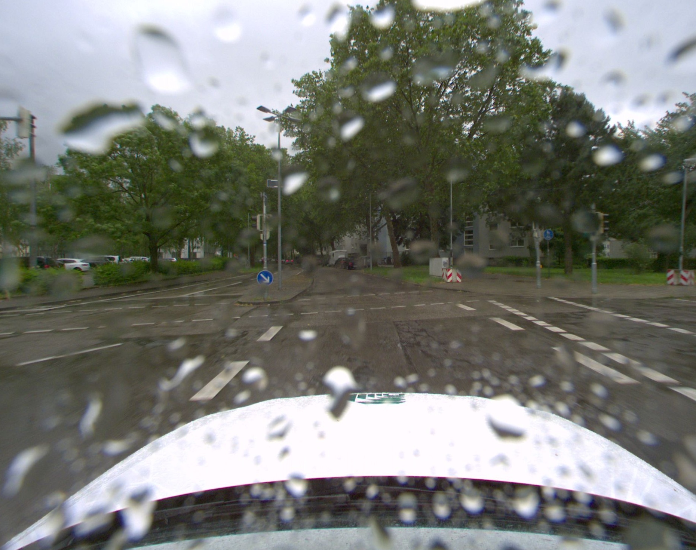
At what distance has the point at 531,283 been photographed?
55.8ft

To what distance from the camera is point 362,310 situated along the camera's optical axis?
34.7 feet

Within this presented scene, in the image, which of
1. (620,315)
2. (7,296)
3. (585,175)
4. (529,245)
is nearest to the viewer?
(620,315)

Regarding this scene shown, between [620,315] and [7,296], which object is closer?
[620,315]

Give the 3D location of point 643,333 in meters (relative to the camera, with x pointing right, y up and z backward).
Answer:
(5.48, -1.06, -6.43)

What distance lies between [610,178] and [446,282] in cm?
987

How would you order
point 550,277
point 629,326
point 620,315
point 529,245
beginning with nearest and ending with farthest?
1. point 629,326
2. point 620,315
3. point 550,277
4. point 529,245

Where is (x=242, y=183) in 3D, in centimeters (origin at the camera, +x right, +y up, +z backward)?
(-784, 693, -2774)

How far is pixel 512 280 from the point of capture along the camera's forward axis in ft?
62.9

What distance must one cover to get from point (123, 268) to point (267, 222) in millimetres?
34842

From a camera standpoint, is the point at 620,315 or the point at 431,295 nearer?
the point at 620,315

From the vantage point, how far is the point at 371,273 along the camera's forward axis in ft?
107

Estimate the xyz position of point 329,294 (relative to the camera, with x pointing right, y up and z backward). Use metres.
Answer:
(-0.66, -0.76, -14.52)

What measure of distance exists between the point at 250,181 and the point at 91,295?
14357 millimetres

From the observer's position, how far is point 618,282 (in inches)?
664

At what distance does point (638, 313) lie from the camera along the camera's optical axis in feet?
29.0

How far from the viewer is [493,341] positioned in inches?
249

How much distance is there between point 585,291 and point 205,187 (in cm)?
2695

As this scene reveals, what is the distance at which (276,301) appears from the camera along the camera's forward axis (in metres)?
14.0

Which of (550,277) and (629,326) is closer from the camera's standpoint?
(629,326)

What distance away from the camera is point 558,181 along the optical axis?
67.4 ft

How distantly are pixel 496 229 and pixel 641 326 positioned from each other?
48966mm

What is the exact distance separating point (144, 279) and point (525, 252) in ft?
151
